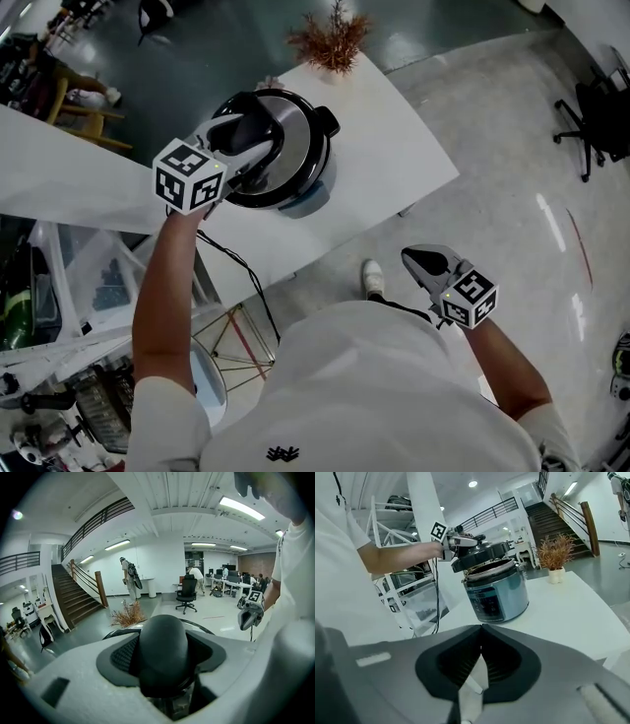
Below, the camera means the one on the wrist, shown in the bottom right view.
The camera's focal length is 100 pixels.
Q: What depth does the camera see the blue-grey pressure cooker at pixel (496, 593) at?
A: The depth is 32.1 centimetres.
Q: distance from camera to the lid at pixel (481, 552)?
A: Roughly 27.8 centimetres.
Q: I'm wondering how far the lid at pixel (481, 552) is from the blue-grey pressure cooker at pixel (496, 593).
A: I'd say 13.4 centimetres.
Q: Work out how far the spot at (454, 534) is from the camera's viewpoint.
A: About 35.4 centimetres from the camera.
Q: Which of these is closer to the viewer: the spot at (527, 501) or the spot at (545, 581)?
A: The spot at (545, 581) is in front.
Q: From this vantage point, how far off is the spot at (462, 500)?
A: I'd estimate 499.7 centimetres.
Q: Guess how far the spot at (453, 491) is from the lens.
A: 419.3 centimetres from the camera.
